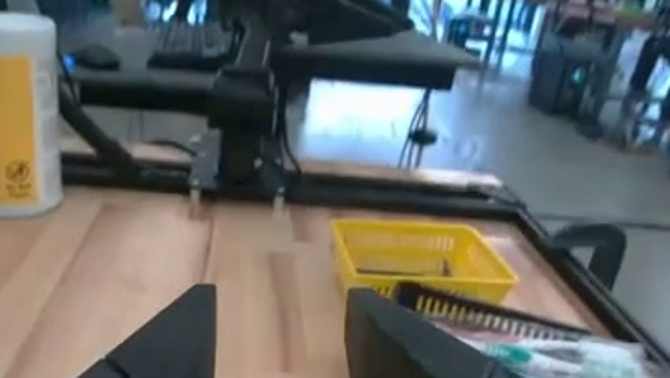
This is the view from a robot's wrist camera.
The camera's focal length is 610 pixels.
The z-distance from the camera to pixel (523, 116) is 5.09 metres.
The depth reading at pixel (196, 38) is 1.27 metres.
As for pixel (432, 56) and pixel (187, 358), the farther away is pixel (432, 56).
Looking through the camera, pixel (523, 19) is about 5.29 metres away.
